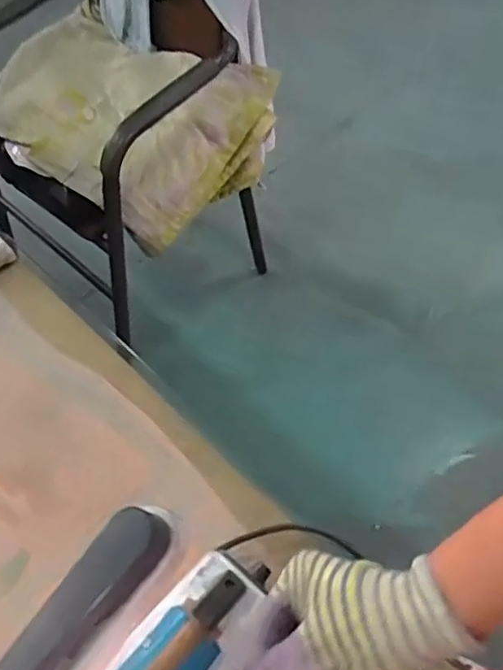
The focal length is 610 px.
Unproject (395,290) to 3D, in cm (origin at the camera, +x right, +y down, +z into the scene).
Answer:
(40.8, -12.7, 176.0)

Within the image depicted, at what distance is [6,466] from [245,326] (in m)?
1.171

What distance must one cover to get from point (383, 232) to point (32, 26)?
1.027 meters

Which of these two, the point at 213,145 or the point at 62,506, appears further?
the point at 213,145

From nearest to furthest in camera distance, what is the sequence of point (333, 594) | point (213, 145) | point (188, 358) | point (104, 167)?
1. point (333, 594)
2. point (104, 167)
3. point (213, 145)
4. point (188, 358)

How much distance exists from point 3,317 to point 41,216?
2.344 ft

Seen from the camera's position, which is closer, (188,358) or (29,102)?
(29,102)

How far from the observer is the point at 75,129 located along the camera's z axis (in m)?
1.204

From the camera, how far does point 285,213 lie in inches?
69.83

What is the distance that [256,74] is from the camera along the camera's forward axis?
1.175 metres

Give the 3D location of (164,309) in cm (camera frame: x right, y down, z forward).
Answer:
(-23.7, -7.0, 164.2)

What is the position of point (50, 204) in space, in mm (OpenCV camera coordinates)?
(-392, -255, 1168)

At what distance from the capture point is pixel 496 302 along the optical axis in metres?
1.767

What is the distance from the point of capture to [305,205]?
1.751 m

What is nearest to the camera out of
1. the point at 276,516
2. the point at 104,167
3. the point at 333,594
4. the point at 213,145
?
the point at 333,594

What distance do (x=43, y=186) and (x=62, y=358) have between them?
0.629 metres

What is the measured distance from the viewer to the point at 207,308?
168.9cm

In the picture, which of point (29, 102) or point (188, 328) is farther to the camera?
point (188, 328)

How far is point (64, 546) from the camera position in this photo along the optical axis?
1.771 ft

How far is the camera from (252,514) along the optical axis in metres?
0.554

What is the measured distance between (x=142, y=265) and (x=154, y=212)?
0.457m

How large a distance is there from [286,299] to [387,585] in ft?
4.678

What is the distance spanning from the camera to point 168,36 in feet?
3.973
